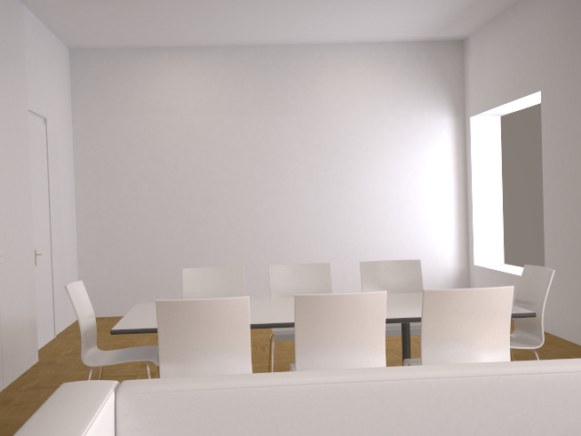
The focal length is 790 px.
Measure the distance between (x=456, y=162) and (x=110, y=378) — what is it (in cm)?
592

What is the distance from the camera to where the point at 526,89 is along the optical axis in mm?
8431

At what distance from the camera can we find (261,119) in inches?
409

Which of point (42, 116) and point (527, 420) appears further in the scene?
point (42, 116)

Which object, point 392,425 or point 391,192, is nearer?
point 392,425

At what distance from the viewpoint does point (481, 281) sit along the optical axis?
10101 mm

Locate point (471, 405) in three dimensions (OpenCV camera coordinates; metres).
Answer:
(0.54, 0.56, 2.37)

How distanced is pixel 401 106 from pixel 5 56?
5.52m

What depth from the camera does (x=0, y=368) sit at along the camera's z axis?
6094 millimetres

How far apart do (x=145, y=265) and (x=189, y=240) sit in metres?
0.67

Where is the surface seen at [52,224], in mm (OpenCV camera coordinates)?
(-2692, 70, 8849)

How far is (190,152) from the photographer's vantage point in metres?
10.3

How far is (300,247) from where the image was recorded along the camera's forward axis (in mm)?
10445

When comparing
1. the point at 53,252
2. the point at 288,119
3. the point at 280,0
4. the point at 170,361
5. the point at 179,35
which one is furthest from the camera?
the point at 288,119

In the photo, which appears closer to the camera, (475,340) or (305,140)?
(475,340)

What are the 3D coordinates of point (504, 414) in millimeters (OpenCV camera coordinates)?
(640, 588, 2371)

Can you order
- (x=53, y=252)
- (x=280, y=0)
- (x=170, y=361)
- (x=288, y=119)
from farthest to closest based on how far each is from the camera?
(x=288, y=119) → (x=53, y=252) → (x=280, y=0) → (x=170, y=361)

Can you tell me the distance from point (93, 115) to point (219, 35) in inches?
78.6

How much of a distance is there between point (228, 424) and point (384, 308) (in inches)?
73.8

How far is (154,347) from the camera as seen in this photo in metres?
5.08

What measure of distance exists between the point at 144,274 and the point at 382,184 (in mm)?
3369

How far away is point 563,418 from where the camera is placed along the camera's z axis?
7.81ft

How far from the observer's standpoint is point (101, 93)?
1021 cm
